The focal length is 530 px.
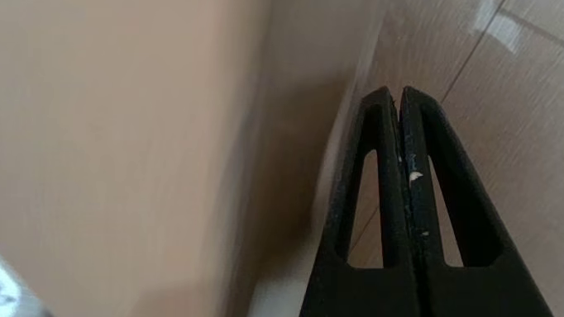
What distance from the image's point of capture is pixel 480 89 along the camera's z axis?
9.58 inches

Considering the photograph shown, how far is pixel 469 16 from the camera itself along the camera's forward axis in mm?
244

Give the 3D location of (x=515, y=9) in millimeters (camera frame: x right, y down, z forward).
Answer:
(107, -69, 230)

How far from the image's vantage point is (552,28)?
0.725 ft

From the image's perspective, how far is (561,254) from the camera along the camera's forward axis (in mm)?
225

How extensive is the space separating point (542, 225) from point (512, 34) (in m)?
0.089

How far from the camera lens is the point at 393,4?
267 mm

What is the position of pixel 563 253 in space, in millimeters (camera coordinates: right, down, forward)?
(125, 43, 225)

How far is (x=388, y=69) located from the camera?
278mm

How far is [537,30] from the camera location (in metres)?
0.225

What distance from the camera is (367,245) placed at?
29.6 centimetres

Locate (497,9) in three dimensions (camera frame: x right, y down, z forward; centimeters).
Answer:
(10.1, -7.0, 23.5)

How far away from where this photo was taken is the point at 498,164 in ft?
0.790
